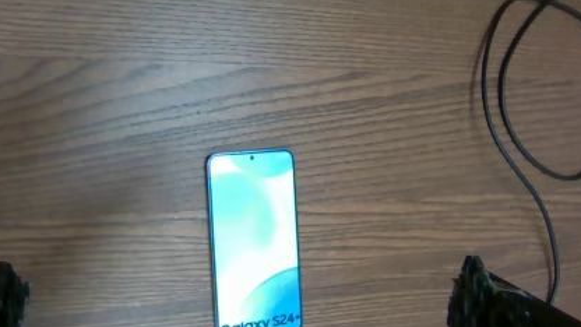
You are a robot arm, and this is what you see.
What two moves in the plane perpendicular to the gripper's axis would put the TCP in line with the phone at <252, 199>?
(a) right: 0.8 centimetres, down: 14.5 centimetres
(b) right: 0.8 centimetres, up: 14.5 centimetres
a
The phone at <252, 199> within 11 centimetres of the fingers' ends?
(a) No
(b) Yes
a
